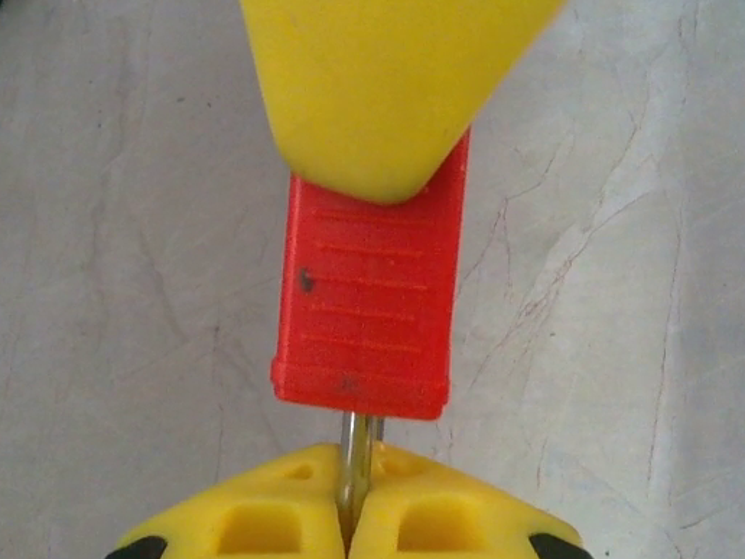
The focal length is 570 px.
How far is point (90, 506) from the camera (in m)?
0.254
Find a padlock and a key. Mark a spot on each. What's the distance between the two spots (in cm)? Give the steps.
Padlock: pixel (370, 295), depth: about 6.2 cm
Key: pixel (355, 435), depth: about 7.3 cm
Gap in the image plane: about 1.9 cm
Depth gap = 7.3 - 6.2 = 1.1 cm
Total distance = sqrt(gap in the image plane^2 + depth gap^2) = sqrt(1.9^2 + 1.1^2) = 2.2 cm
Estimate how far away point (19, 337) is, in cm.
28.7
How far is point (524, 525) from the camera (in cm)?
6.5
